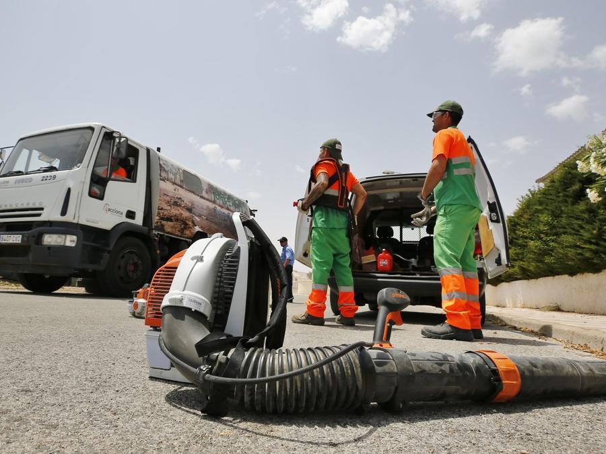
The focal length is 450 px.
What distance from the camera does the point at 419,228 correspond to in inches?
298

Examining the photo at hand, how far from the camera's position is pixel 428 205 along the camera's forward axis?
184 inches

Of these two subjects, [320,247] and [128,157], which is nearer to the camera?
[320,247]

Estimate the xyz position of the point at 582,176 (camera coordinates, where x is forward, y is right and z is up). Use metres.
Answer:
(8.08, 4.79, 0.87)

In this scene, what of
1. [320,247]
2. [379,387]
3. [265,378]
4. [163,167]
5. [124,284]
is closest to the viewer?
[265,378]

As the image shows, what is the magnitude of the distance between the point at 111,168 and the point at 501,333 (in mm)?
5997

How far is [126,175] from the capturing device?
7477mm

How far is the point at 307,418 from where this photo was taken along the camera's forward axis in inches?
55.9

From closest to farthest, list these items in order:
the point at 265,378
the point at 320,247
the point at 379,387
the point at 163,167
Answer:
the point at 265,378 < the point at 379,387 < the point at 320,247 < the point at 163,167

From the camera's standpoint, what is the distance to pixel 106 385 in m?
1.68

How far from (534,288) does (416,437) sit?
10205 mm

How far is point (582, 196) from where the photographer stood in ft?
26.6

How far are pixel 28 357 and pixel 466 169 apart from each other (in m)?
3.37

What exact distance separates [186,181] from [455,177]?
6.76 metres

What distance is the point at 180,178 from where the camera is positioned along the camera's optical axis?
359 inches

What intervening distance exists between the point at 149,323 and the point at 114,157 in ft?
20.3

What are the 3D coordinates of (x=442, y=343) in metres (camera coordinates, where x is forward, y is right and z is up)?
(3.38, 1.02, -0.86)

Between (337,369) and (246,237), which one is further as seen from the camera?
(246,237)

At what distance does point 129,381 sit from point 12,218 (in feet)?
20.3

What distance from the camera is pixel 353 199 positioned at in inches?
227

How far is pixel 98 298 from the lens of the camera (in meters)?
6.53

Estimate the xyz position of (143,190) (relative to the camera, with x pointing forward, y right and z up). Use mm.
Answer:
(7748, -2830, 658)
